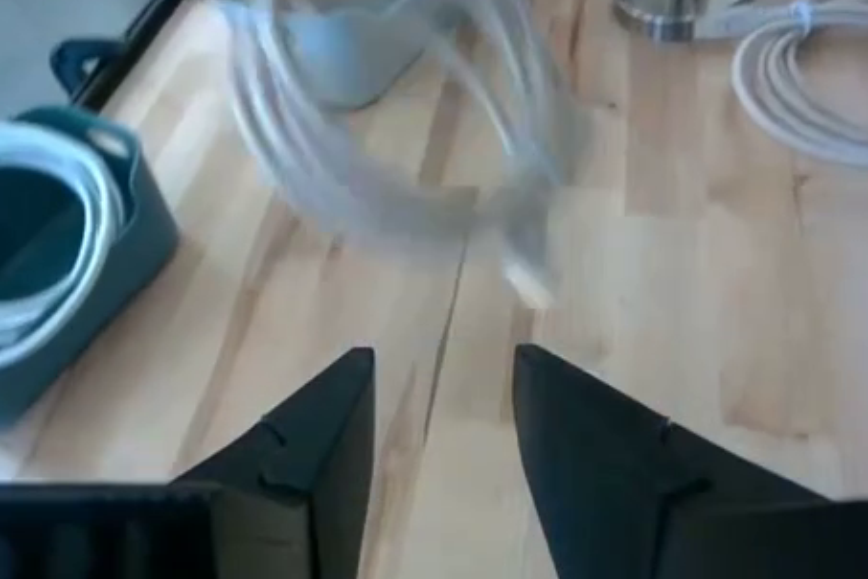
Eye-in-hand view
how far from the blurred coil at <399, 102> are the gripper tips right now
(Unit: centimeters) No need to be exact. Write numbers in words. Answer: Thirty-nine centimetres
